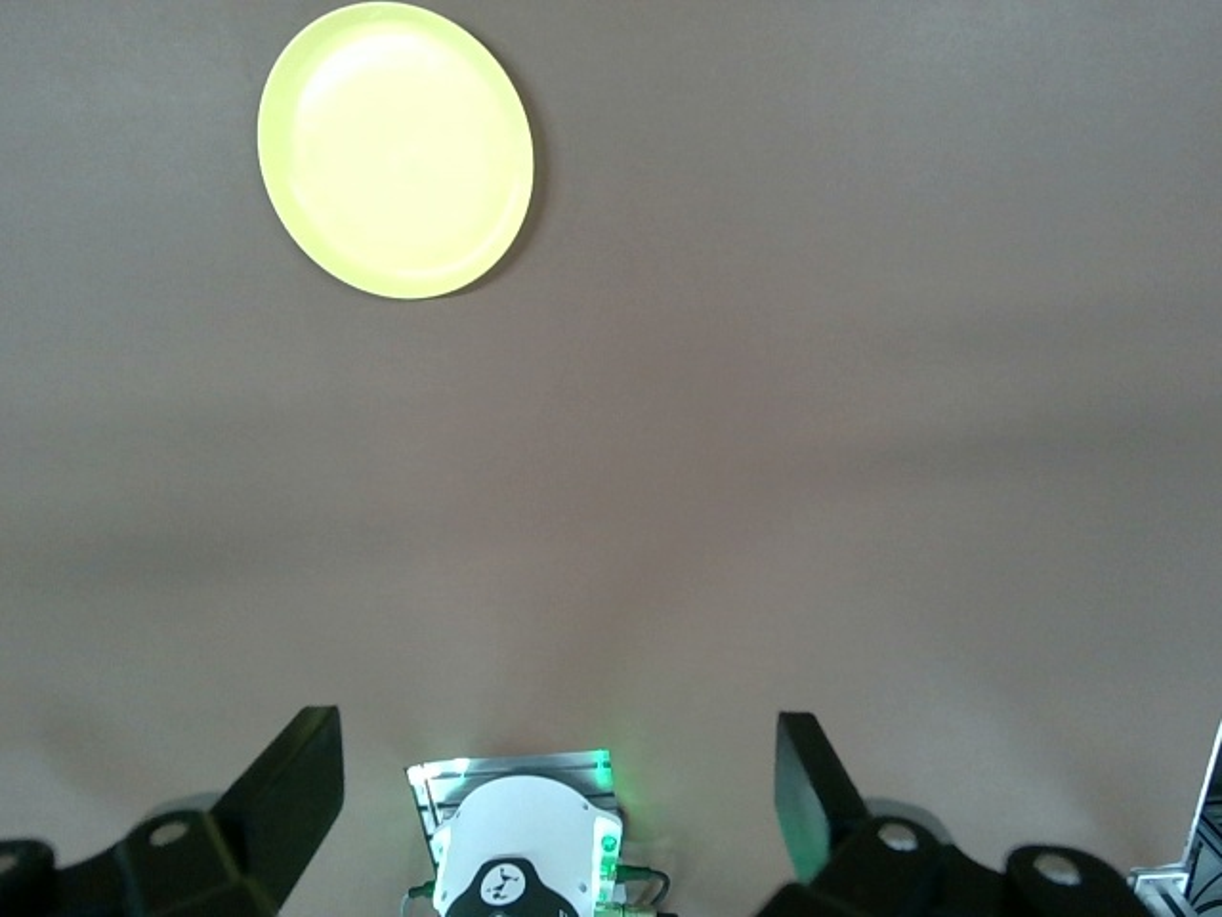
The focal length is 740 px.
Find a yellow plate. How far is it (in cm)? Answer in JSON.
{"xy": [396, 151], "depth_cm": 50.7}
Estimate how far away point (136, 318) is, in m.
0.553
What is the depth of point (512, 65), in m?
0.490
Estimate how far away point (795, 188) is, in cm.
51.8
